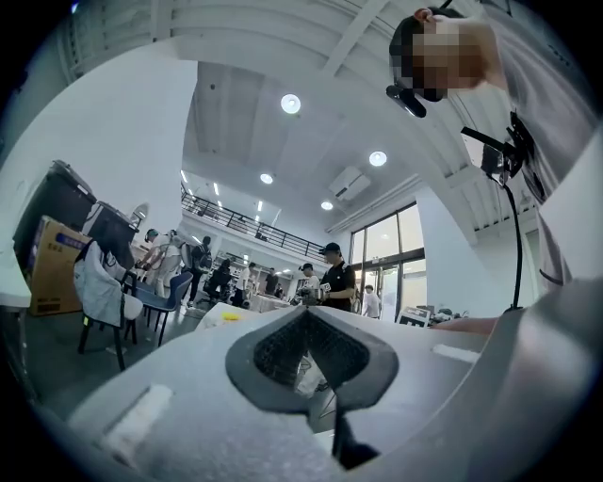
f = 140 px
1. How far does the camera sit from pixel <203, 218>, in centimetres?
507.2 centimetres
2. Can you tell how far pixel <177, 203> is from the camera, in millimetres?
3030 millimetres
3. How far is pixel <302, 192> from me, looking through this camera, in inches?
262.2 inches
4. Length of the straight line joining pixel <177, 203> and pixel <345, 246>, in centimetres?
658.7 centimetres
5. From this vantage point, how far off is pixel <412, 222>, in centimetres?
405.5 centimetres
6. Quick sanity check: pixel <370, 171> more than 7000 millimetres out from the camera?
no
